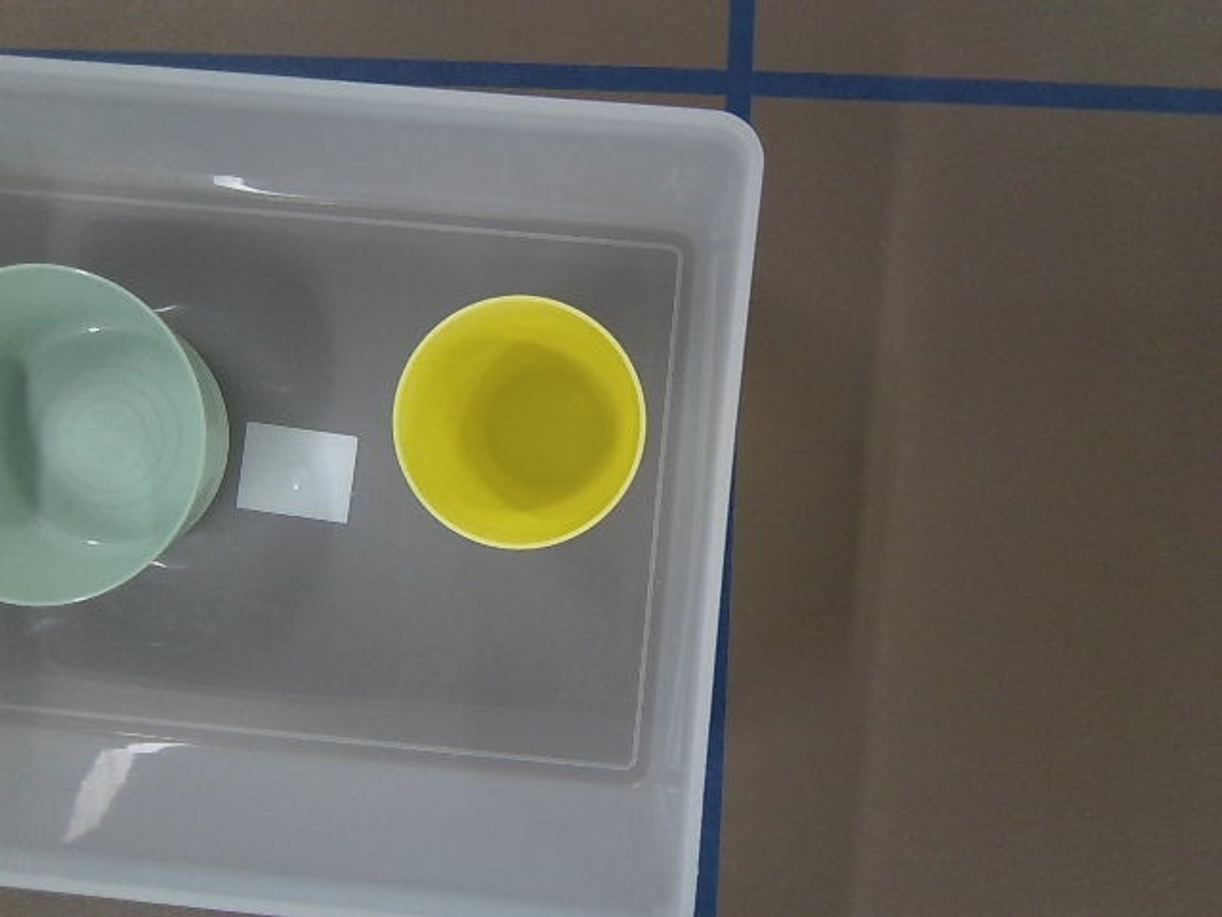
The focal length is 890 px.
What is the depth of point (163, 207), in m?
0.353
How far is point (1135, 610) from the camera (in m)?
0.346
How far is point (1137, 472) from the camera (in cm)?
34.6
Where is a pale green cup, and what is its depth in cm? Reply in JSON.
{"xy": [79, 459], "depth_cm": 35.3}
